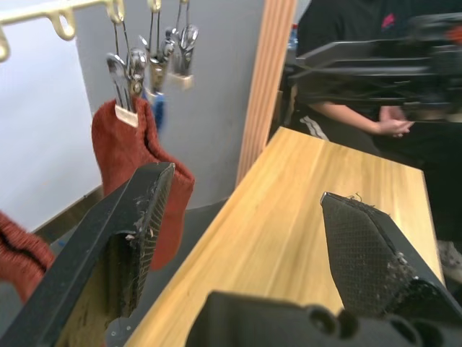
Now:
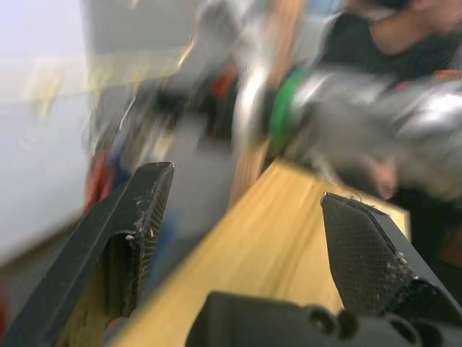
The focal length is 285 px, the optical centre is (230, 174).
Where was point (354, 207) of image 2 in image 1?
on the gripper
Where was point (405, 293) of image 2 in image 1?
on the gripper
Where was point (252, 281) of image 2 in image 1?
[268, 247]
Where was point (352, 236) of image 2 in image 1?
on the gripper
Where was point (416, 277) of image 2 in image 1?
on the gripper
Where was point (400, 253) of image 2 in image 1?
on the gripper
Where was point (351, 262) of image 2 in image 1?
on the gripper
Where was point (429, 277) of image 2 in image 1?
on the gripper
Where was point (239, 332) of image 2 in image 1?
on the gripper
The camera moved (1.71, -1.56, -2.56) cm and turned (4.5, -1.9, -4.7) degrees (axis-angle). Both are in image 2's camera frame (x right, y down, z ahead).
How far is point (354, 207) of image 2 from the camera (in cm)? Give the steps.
Match in image 1: it moves with the camera, so can't triangulate
Depth by eye ≈ 8.8 cm
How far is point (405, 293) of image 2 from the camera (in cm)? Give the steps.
Match in image 1: it moves with the camera, so can't triangulate
Depth by eye ≈ 6.2 cm
